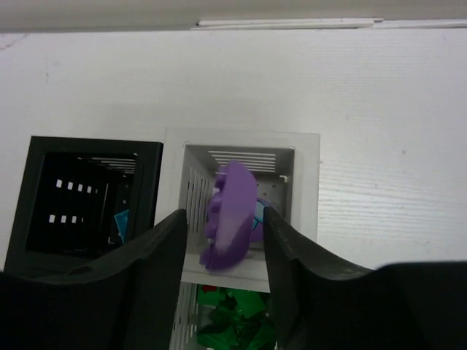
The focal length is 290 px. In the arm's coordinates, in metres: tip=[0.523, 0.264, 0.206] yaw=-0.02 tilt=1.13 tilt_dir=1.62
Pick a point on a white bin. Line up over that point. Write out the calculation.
White bin: at (282, 160)
Spot straight below the gripper: (253, 233)
Error right in the image ~ 0.032 m
Error up in the image ~ 0.049 m
Image right, in the arm's axes = (cos(yaw), sin(yaw)) = (cos(-0.02), sin(-0.02)) = (1.000, -0.020)
Image up, in the arm's axes = (-sin(yaw), cos(yaw)) = (0.020, 1.000)
Move = error right * image right + error up * image up = 0.032 * (1.000, -0.020) + 0.049 * (0.020, 1.000) = (0.033, 0.048) m
Target = tip + move = (0.523, 0.264) + (0.033, 0.048) = (0.556, 0.312) m
Length of the move = sqrt(0.033**2 + 0.048**2) = 0.058 m
Lined up already (within 0.02 m)? 0.058 >= 0.02, so no
